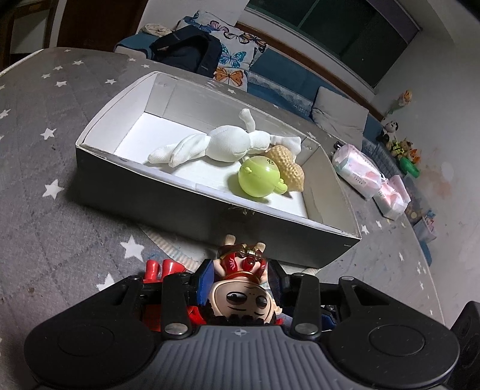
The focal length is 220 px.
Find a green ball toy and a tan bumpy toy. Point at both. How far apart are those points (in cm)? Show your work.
Green ball toy: pixel (259, 176), depth ~ 24.3 cm
Tan bumpy toy: pixel (288, 167), depth ~ 29.0 cm
Difference across the image ~ 4.7 cm
Depth difference = 29.0 - 24.3 = 4.7 cm
Straight-line distance = sqrt(difference across the image**2 + depth difference**2) = sqrt(4.7**2 + 4.7**2) = 6.6 cm
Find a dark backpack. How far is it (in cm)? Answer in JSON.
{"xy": [186, 50], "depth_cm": 95.9}
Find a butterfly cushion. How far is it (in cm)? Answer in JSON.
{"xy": [231, 50], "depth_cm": 124.0}
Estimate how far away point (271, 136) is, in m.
0.320
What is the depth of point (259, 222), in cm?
17.9
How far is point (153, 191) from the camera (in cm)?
15.2
